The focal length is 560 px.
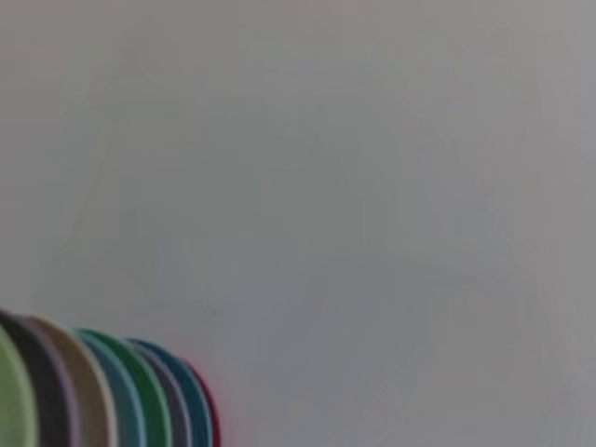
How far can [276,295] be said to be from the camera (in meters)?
0.543

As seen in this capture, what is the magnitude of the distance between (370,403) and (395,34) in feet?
1.209

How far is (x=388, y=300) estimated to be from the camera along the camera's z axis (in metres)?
0.521

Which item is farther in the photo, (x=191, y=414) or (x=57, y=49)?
(x=57, y=49)

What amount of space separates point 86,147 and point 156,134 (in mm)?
85

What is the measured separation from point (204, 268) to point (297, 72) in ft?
0.760

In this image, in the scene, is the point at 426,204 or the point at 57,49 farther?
the point at 57,49

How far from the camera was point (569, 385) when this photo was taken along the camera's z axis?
47.2 cm

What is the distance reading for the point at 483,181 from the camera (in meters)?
0.531

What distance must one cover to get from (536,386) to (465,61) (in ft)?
1.026

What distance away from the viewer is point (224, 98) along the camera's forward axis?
0.620 m

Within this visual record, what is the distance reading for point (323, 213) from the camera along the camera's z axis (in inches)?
21.91

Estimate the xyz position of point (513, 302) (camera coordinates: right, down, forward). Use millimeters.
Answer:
(184, 68, 498)

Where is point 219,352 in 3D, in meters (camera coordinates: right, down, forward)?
(-0.081, 0.122, 0.538)

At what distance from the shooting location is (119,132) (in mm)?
638

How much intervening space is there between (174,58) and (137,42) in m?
0.057

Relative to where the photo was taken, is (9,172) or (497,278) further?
(9,172)

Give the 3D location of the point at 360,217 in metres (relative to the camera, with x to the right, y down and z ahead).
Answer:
(0.055, -0.007, 0.548)

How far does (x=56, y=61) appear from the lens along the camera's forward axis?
2.245 feet

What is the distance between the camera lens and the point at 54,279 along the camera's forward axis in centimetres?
59.8

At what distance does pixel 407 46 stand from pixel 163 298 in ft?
1.173
